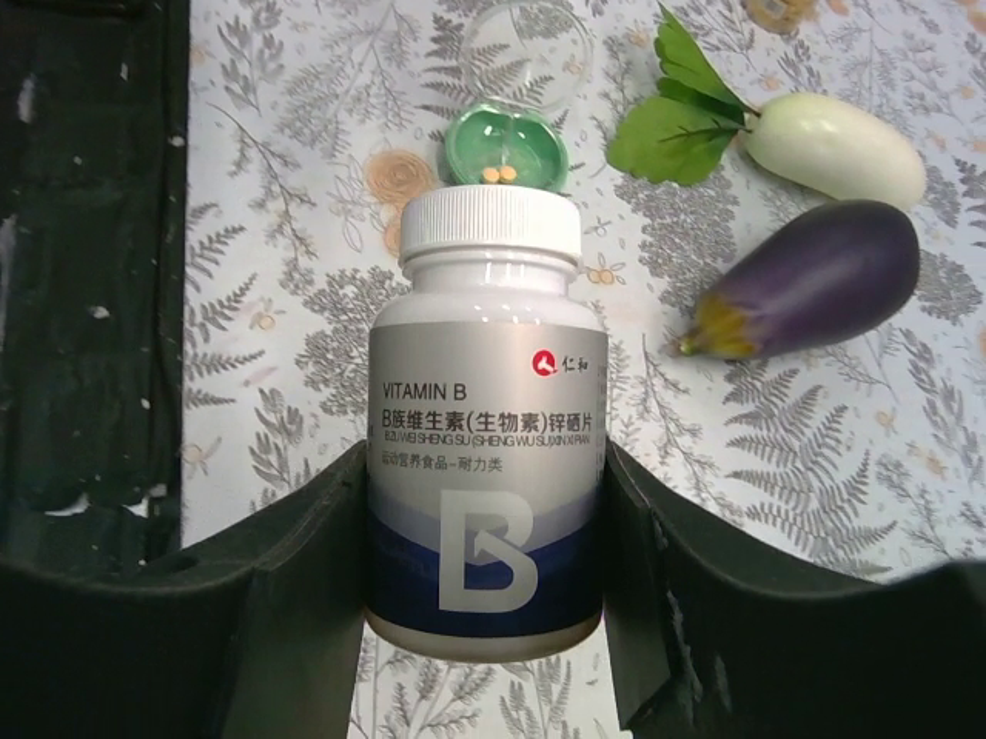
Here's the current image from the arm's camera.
**Question:** How wide is the white pill bottle where the fingers would close on it?
**Answer:** 46 mm

**Question:** What would the white pill bottle measure tip to tip?
**Answer:** 86 mm

**Question:** Estimate the distance that separates the white pill bottle at (487,419) and the green round dish at (487,137).
**Answer:** 304 mm

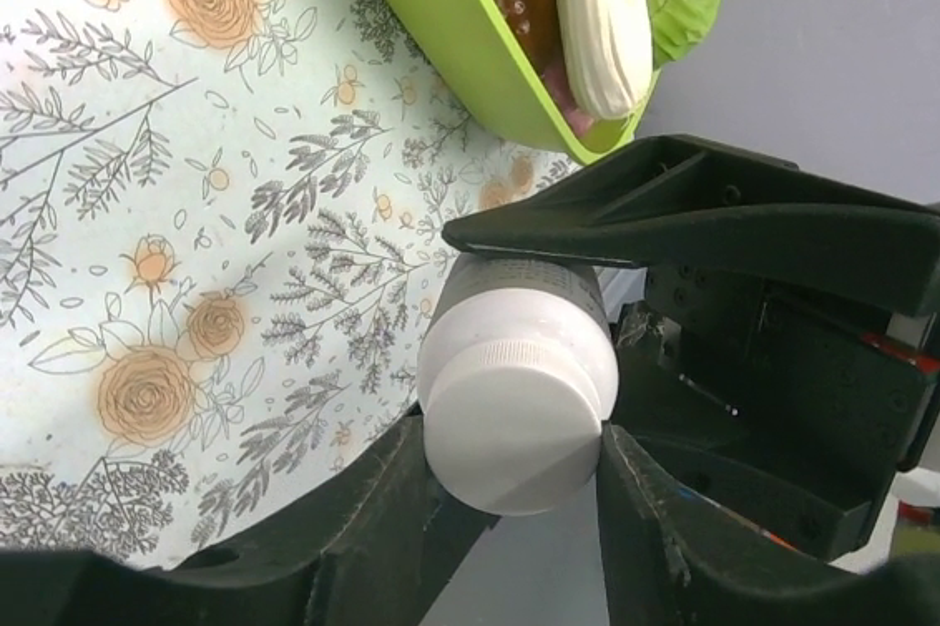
**Question:** How wide is the white cap at (510,405) where the fingers would close on it?
**Answer:** 37 mm

**Question:** Estimate the distance that separates the white pill bottle at (518,359) and the white cap at (510,405).
**Answer:** 10 mm

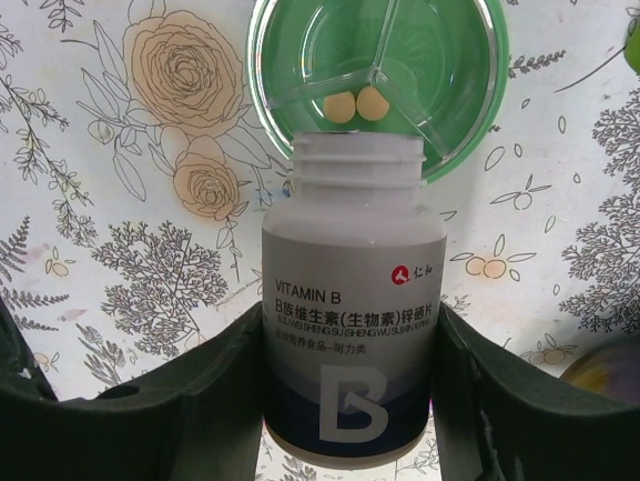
**Question:** Estimate the distance that separates the green dish at (423,41) and the white pill bottle at (353,248).
**Answer:** 70 mm

